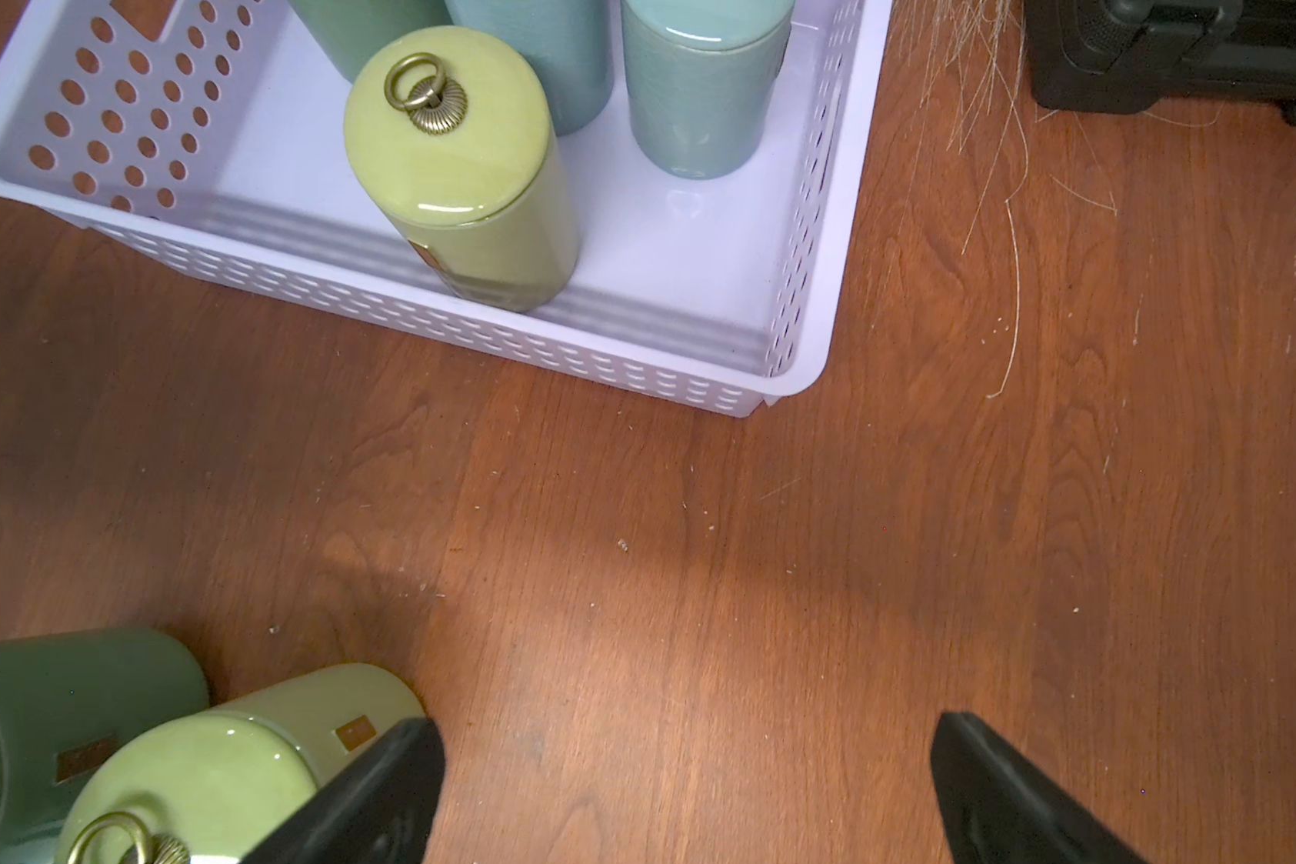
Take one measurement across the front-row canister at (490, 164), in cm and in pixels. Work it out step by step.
True span ≈ 7.2 cm
Edge pixels: (370, 197), (557, 147)
Apparent span = sqrt((557 - 370)^2 + (197 - 147)^2) = 194 px
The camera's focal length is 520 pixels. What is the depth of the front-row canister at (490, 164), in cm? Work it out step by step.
Depth = focal length * true span / apparent span = 520 * 7.2 / 194 = 19.3 cm
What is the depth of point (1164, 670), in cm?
26.5
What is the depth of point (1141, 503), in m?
0.279
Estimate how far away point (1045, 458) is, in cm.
28.1
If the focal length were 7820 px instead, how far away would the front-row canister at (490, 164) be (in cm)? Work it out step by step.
Depth = focal length * true span / apparent span = 7820 * 7.2 / 194 = 290.2 cm
